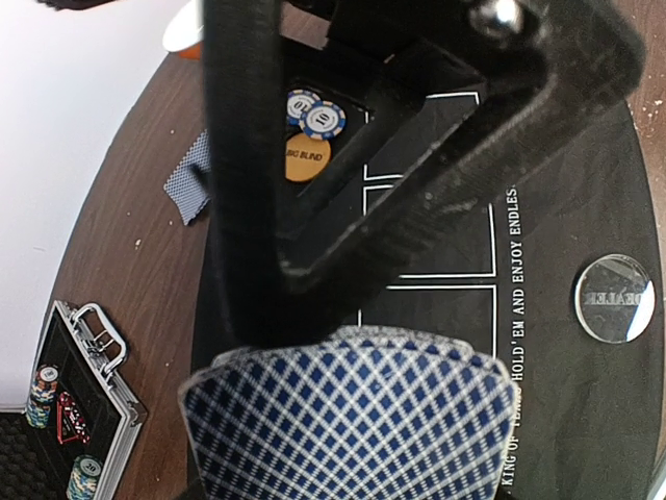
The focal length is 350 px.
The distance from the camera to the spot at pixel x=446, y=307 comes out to 230 millimetres.
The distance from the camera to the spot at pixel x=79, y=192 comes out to 406 millimetres.
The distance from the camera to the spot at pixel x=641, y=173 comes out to 195 millimetres.
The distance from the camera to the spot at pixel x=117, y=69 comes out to 375 millimetres.
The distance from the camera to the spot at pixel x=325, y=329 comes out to 61 millimetres.
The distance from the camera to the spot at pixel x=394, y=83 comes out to 122 millimetres.
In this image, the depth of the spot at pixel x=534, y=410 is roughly 196 millimetres.
